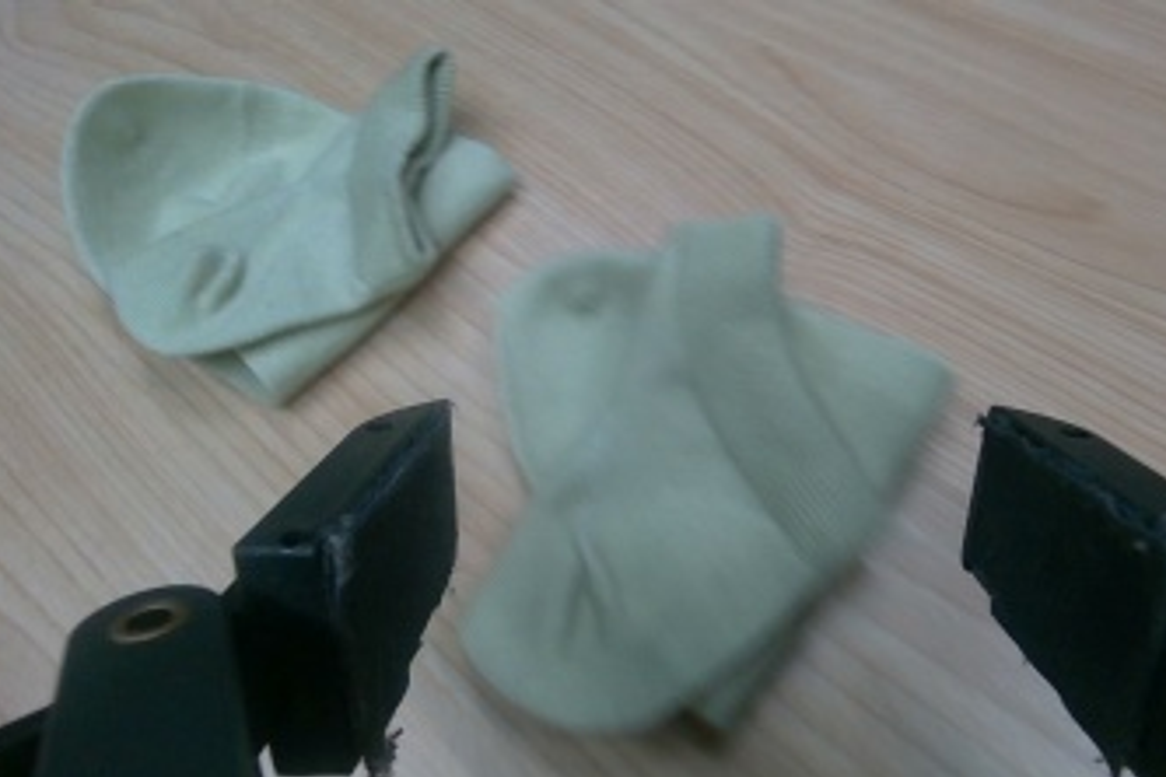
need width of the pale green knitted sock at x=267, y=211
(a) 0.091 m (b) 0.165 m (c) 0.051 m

(a) 0.091 m

